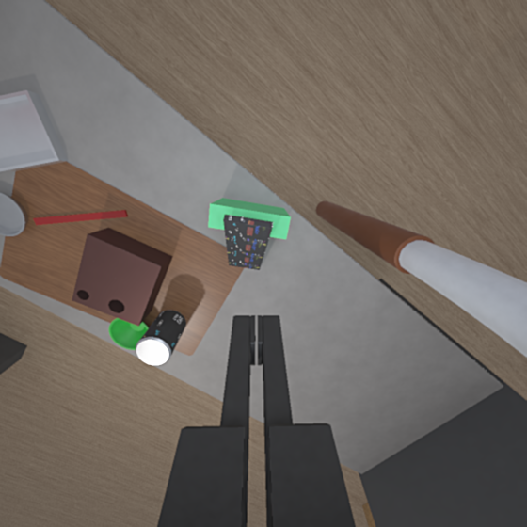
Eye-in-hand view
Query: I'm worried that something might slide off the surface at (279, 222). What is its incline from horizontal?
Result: 0 degrees
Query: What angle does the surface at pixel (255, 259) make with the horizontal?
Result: 49 degrees
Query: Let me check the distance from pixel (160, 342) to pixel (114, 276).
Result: 165mm
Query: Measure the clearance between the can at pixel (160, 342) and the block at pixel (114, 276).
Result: 20mm
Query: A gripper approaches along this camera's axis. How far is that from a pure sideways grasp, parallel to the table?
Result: 69 degrees
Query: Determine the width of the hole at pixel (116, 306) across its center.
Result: 34mm
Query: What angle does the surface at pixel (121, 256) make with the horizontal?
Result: 1 degree
